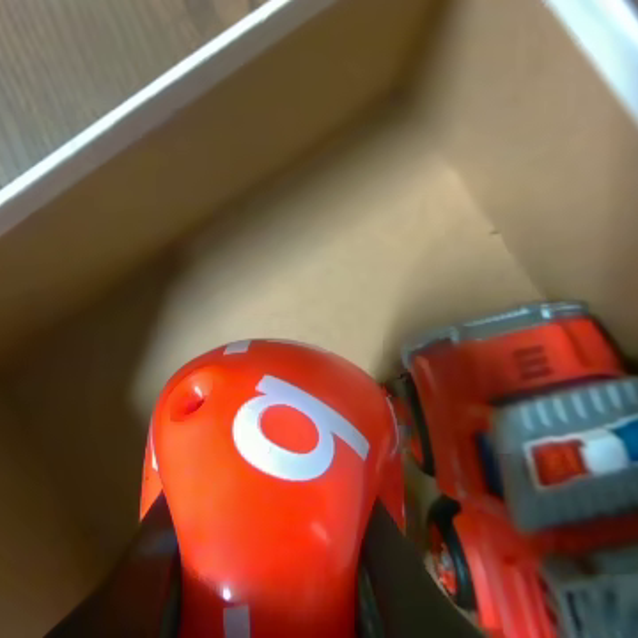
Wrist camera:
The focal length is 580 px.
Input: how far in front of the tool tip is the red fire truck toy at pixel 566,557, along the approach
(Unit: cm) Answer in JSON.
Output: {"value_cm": 2.5}
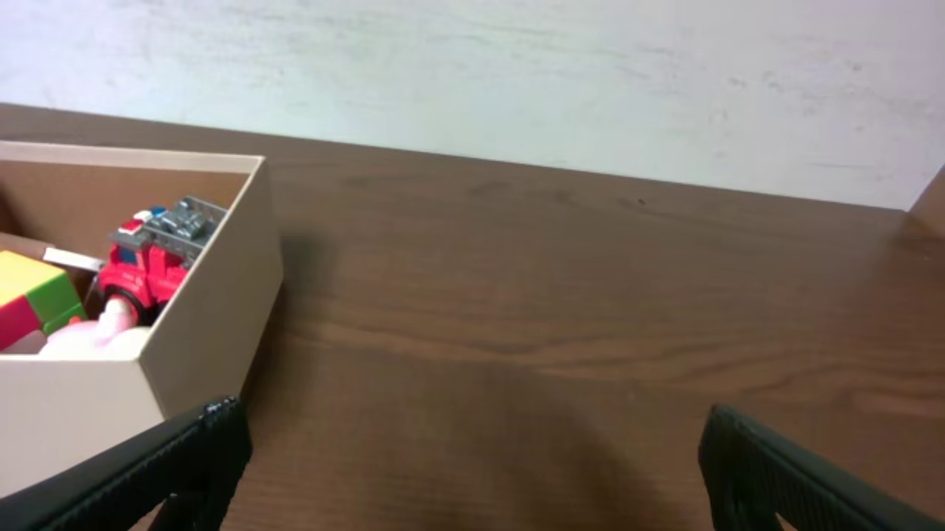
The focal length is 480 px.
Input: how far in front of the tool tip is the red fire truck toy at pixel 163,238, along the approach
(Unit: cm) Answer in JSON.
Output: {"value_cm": 18.7}
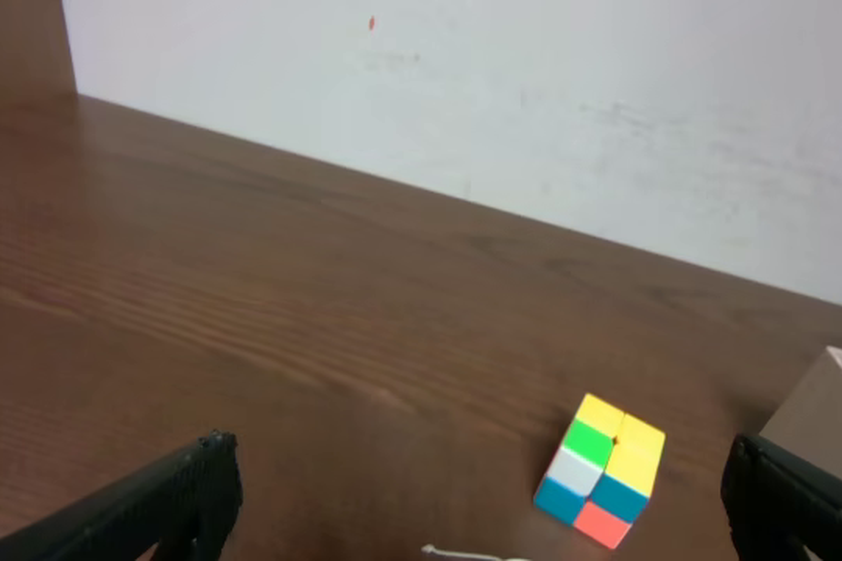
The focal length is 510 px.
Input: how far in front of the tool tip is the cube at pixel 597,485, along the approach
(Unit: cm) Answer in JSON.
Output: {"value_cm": 11.5}
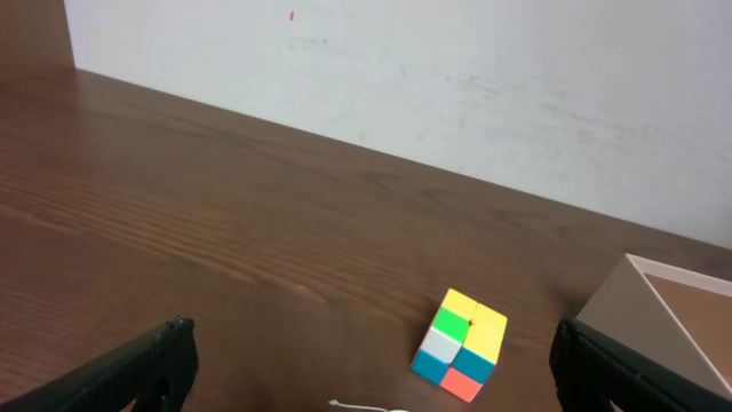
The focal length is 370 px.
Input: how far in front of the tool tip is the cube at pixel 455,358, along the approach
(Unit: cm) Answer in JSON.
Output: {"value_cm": 11.6}
